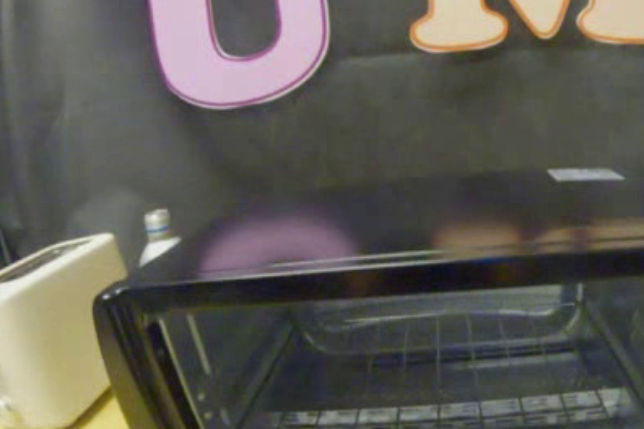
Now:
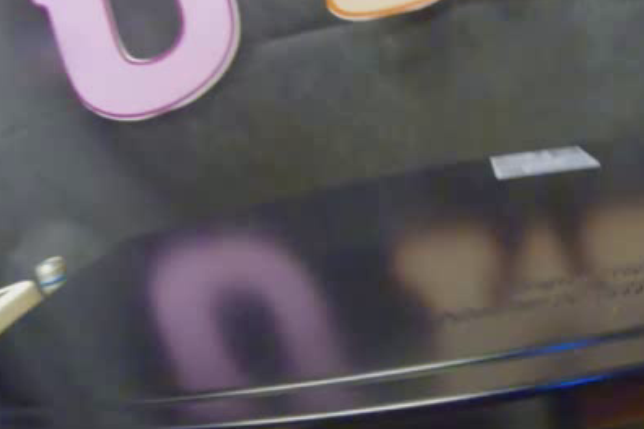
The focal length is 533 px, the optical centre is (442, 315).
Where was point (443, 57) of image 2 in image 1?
[494, 91]
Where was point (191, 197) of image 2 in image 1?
[258, 183]
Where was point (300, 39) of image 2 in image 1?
[378, 60]
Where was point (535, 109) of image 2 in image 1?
[563, 142]
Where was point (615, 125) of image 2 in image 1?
[626, 161]
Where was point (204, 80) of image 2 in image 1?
[288, 83]
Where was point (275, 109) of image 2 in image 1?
[348, 117]
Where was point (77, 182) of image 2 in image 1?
[150, 156]
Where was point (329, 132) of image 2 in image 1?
[391, 142]
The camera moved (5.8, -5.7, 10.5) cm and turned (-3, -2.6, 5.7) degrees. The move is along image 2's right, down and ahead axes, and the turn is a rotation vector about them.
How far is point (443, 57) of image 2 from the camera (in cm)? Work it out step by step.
In image 1: (494, 91)
Lens distortion: too large to triangulate
Depth ≈ 48.5 cm
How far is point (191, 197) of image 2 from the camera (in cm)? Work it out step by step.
In image 1: (258, 183)
Lens distortion: too large to triangulate
Depth ≈ 57.0 cm
